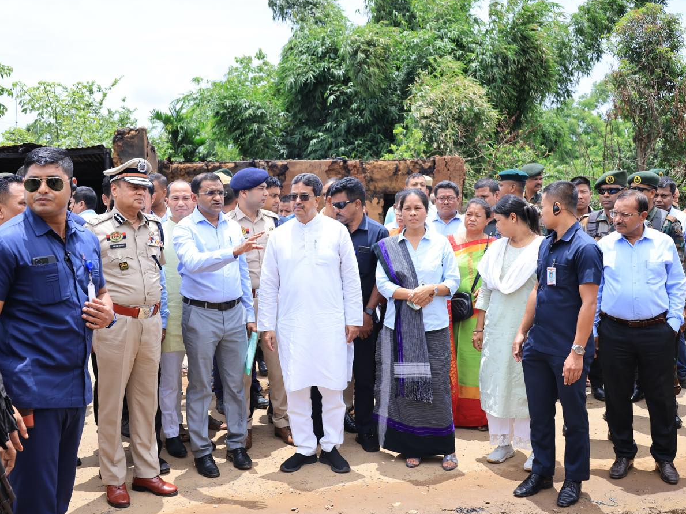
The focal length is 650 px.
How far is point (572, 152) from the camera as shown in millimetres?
30937

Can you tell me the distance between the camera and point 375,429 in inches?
205

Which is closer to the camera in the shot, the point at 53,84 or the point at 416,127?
the point at 416,127

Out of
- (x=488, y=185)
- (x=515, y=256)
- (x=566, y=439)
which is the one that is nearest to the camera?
(x=566, y=439)

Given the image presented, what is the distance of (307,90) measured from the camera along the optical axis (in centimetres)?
1940

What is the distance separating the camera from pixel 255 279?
18.6 ft

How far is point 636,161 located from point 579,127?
31013 millimetres

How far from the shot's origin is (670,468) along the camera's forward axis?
4.40m

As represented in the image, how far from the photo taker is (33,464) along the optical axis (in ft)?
9.91

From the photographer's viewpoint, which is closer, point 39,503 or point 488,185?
point 39,503

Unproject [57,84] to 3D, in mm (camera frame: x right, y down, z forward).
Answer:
(-11784, -7115, 27216)

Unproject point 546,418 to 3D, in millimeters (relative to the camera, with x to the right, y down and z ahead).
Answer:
(1333, 1062, 4189)

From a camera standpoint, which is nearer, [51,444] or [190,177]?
[51,444]

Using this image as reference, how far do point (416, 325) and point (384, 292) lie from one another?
341 millimetres

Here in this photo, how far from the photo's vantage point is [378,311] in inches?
215

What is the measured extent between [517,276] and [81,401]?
3.00 metres

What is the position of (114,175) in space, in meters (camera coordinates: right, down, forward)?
(-1.48, -0.53, 4.25)

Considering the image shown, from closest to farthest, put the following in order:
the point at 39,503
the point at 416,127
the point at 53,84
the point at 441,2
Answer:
1. the point at 39,503
2. the point at 416,127
3. the point at 441,2
4. the point at 53,84

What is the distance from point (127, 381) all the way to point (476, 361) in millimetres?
2814

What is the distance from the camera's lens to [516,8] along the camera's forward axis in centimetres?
1962

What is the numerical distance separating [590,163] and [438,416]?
59.7 feet

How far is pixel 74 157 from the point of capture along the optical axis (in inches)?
397

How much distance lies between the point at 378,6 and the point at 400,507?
21.4 metres
